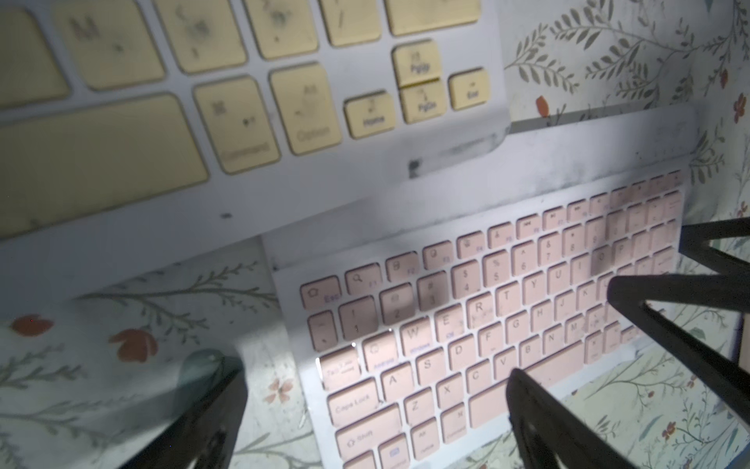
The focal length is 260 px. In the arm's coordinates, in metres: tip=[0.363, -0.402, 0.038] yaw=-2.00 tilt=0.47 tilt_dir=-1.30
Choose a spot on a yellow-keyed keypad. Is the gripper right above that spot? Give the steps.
Yellow-keyed keypad: at (102, 30)
Going straight down, the gripper lands at: (361, 357)
Offset right in the picture: about -0.059 m
Offset up in the picture: about 0.094 m
Picture right, in the arm's axes = (cos(yaw), sin(yaw)) = (cos(-2.00), sin(-2.00)) = (-0.416, -0.909)
Picture up, in the arm's axes = (-sin(yaw), cos(yaw)) = (0.909, -0.416)
Move = offset right * picture right + offset up * picture up = -0.059 * (-0.416, -0.909) + 0.094 * (0.909, -0.416) = (0.110, 0.015) m
New position = tip + move = (0.363, -0.402) + (0.110, 0.015) = (0.473, -0.387) m
Length of the move = sqrt(0.110^2 + 0.015^2) = 0.111 m
Lined up (within 0.02 m)? 0.111 >= 0.02, so no
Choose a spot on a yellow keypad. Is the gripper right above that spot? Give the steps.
Yellow keypad: at (199, 22)
Going straight down, the gripper lands at: (361, 357)
Offset right in the picture: about -0.042 m
Offset up in the picture: about 0.099 m
Picture right, in the arm's axes = (cos(yaw), sin(yaw)) = (cos(-2.00), sin(-2.00)) = (-0.416, -0.909)
Picture up, in the arm's axes = (-sin(yaw), cos(yaw)) = (0.909, -0.416)
Move = offset right * picture right + offset up * picture up = -0.042 * (-0.416, -0.909) + 0.099 * (0.909, -0.416) = (0.107, -0.003) m
New position = tip + move = (0.363, -0.402) + (0.107, -0.003) = (0.470, -0.405) m
Length of the move = sqrt(0.107^2 + (-0.003)^2) = 0.107 m
Lined up (within 0.02 m)? 0.107 >= 0.02, so no
